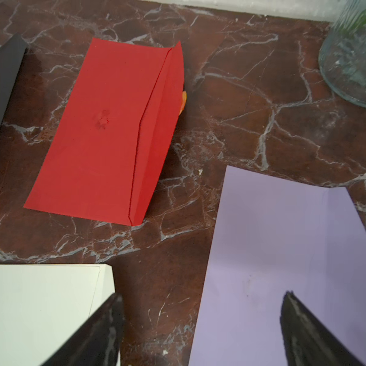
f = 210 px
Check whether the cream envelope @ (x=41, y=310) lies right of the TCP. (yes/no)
No

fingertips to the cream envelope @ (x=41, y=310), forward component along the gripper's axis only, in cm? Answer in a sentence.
The forward offset of the cream envelope @ (x=41, y=310) from the gripper's fingertips along the gripper's axis is 5.4 cm.

